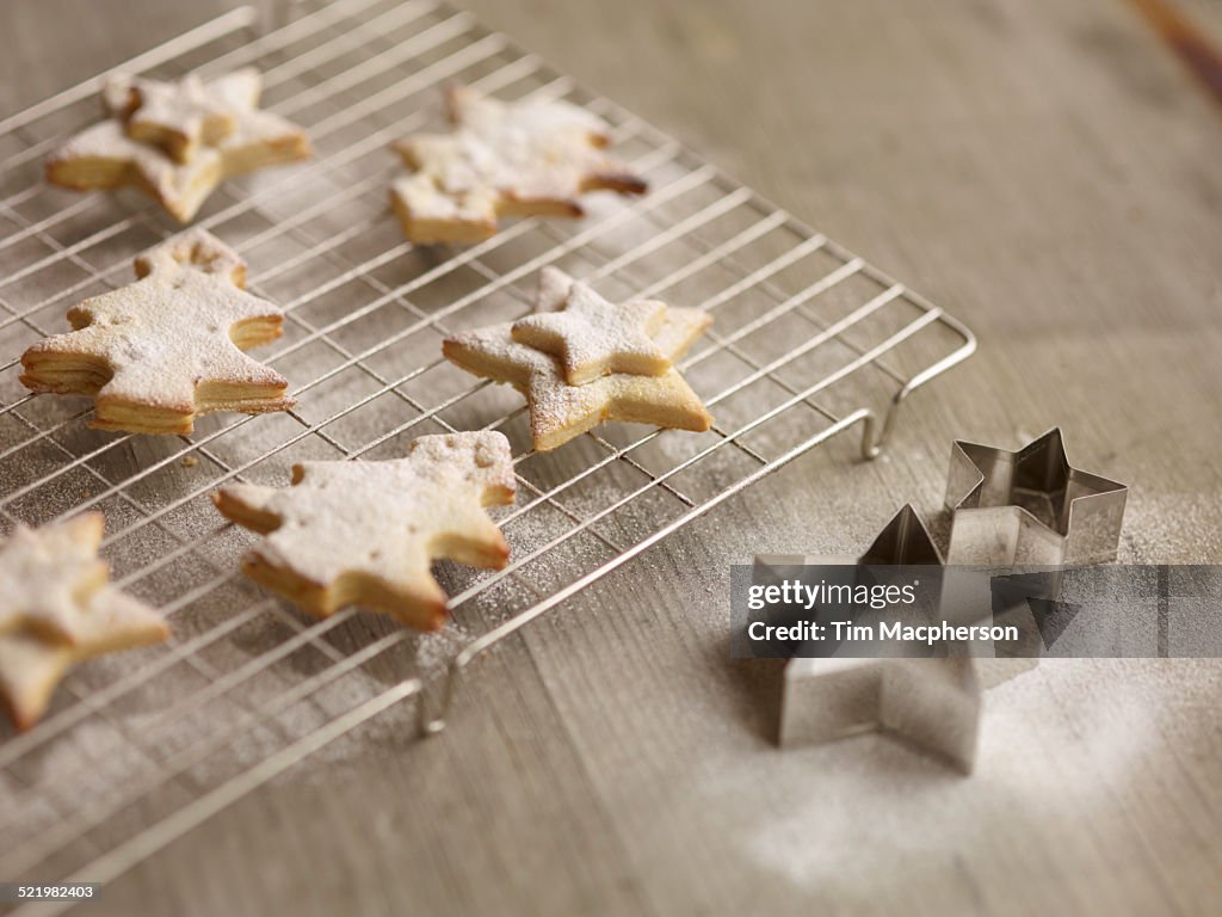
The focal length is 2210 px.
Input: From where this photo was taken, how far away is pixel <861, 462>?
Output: 57.5 cm
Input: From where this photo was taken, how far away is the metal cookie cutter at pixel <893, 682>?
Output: 49.2 cm
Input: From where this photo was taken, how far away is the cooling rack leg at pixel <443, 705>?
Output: 49.1 cm
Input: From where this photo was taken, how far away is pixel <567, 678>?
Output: 50.7 cm
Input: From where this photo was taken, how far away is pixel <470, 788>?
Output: 48.2 cm
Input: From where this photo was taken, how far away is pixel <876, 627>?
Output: 50.5 cm
